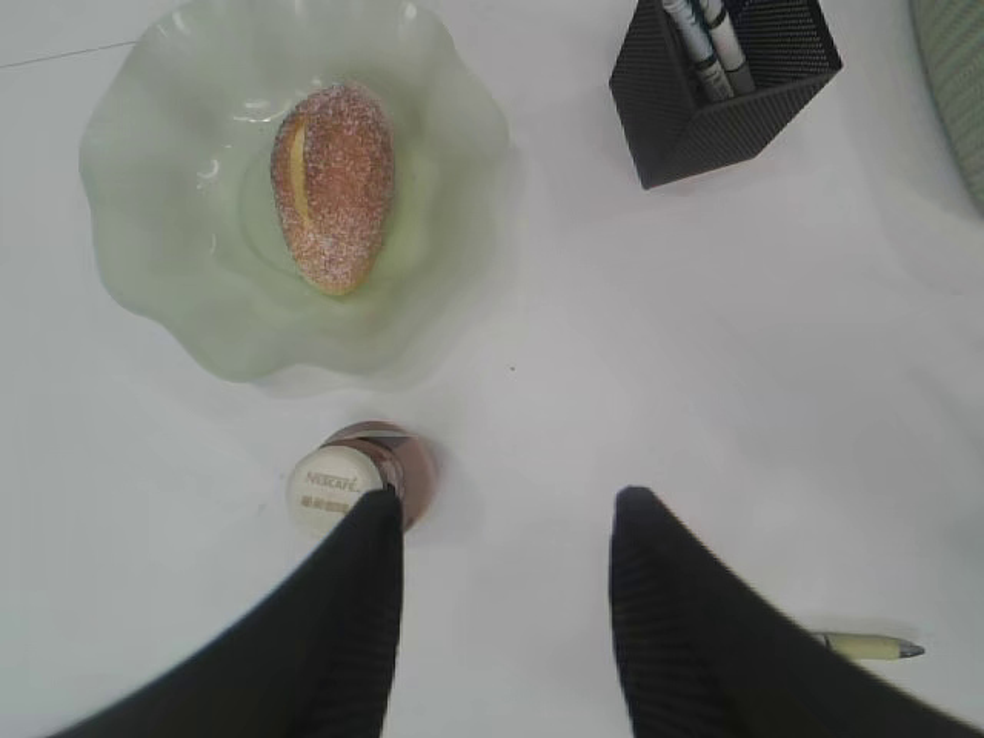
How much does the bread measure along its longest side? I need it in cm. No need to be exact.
Around 11 cm, longest side.
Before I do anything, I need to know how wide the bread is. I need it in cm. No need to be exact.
I'd say 6 cm.
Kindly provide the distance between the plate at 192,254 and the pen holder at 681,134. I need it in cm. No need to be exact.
My estimate is 27 cm.
